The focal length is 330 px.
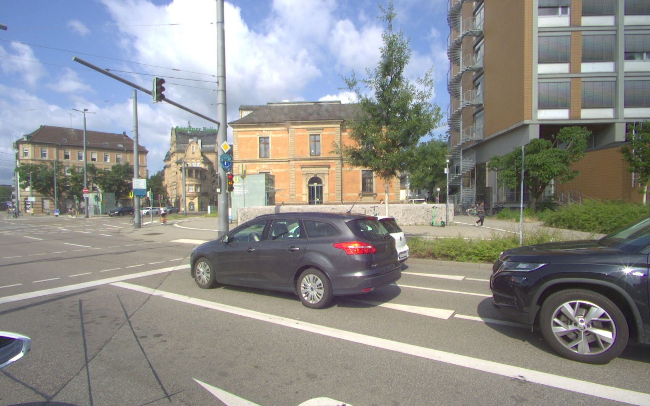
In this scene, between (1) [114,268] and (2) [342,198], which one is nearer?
(1) [114,268]

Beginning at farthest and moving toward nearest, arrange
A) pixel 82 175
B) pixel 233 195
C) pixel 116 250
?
pixel 82 175 → pixel 233 195 → pixel 116 250

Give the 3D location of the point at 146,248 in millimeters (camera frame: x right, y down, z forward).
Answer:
(-7504, 1567, 13916)

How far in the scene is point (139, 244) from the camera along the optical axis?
605 inches

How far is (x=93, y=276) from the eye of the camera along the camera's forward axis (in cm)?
784

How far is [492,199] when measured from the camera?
27.9 meters

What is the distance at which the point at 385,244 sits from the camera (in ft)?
17.3

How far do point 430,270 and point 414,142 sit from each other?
441 centimetres

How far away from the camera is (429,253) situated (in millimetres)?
9953

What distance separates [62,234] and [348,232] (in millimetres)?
22447

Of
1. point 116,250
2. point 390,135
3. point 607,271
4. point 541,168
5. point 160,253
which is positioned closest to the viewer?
point 607,271

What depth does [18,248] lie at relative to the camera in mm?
13657

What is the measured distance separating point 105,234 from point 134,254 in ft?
38.7

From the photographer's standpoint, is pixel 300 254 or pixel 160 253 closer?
pixel 300 254

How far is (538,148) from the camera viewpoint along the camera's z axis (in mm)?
25266

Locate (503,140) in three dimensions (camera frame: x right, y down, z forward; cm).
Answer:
(1676, -620, 3126)

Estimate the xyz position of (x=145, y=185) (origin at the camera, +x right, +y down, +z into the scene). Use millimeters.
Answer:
(-14348, -1796, 26417)

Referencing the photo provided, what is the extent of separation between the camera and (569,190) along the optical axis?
1080 inches

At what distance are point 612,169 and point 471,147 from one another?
50.5ft

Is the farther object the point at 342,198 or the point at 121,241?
the point at 342,198

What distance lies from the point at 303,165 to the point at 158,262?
29.6 m

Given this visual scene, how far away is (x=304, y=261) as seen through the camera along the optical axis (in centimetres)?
520

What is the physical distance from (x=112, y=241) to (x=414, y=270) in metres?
15.5
